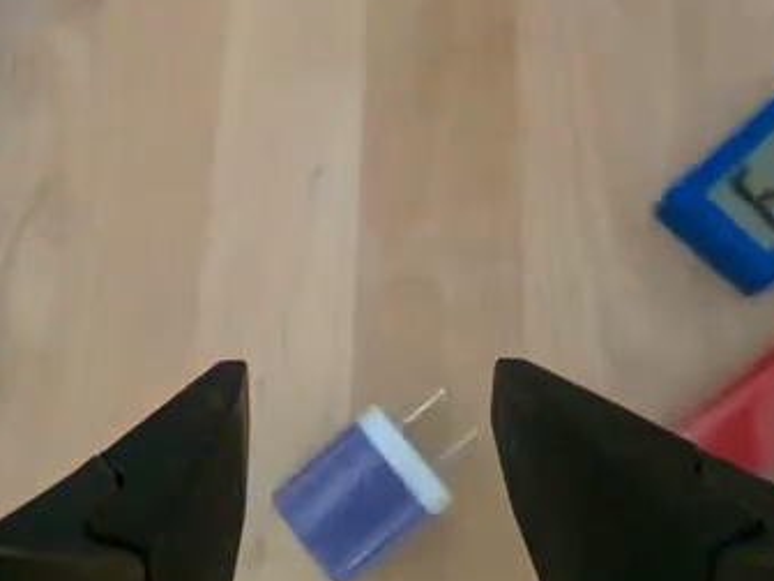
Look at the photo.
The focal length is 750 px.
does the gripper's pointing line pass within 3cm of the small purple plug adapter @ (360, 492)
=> no
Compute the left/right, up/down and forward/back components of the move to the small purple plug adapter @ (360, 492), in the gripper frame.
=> 0.4cm right, then 5.3cm down, then 4.4cm forward
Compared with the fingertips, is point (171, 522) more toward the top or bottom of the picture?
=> bottom
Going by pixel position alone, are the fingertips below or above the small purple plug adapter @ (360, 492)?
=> above
